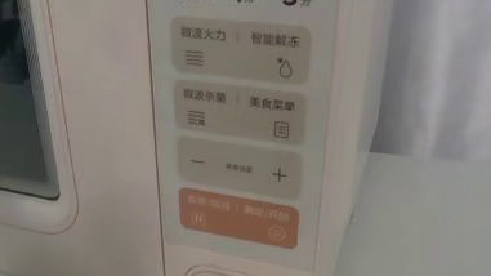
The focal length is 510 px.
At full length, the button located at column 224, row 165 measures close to 5.9 cm.
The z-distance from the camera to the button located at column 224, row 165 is 23.6 cm.
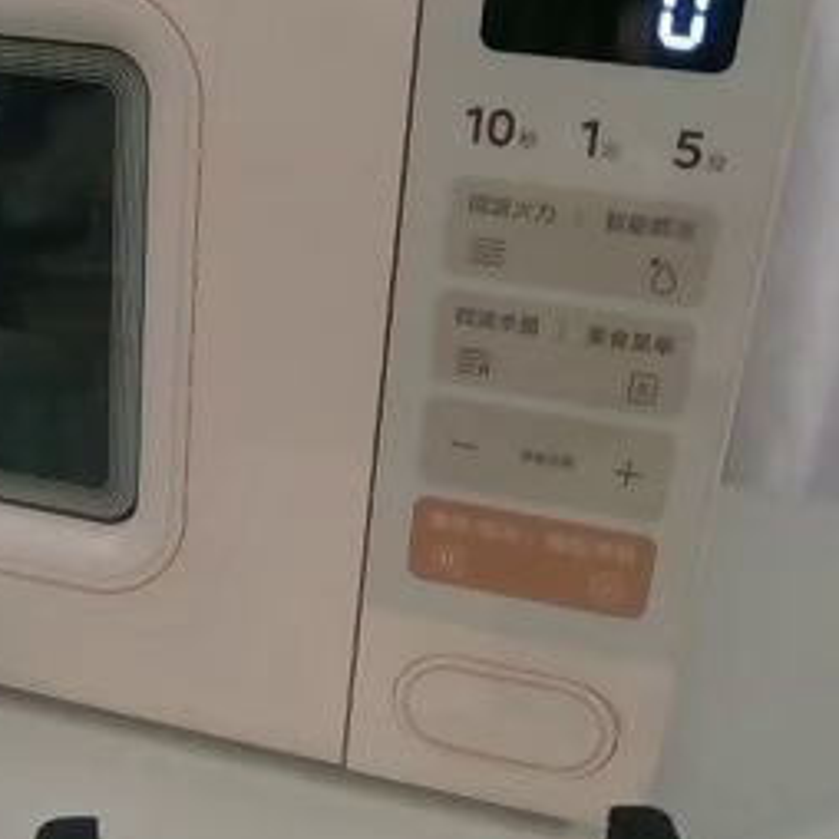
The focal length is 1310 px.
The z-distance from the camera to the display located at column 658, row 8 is 26.7 cm.
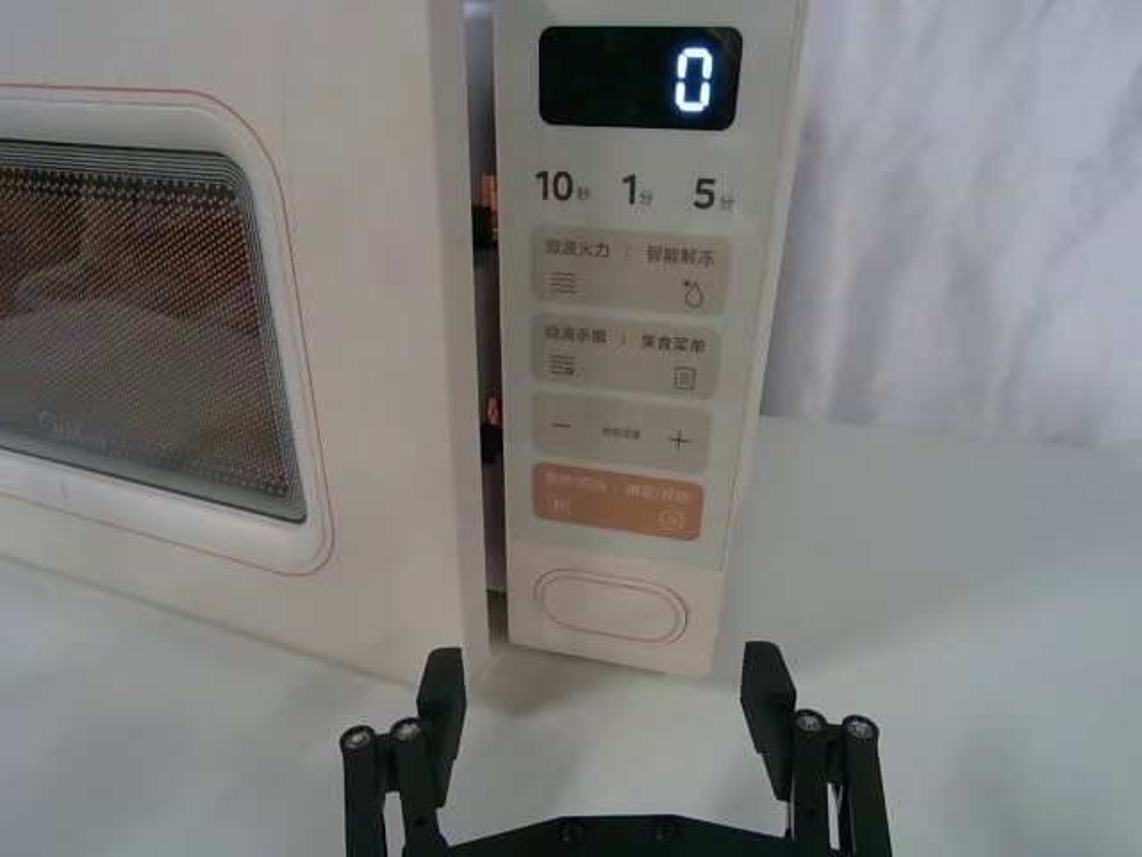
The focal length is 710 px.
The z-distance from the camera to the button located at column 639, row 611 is 25.9 cm.
